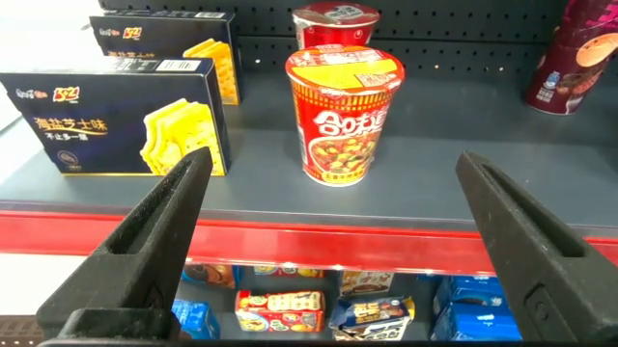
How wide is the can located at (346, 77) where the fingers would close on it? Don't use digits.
seventy-one millimetres
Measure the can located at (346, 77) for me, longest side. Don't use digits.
one hundred seventeen millimetres
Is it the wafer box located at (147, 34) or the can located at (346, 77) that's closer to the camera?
the can
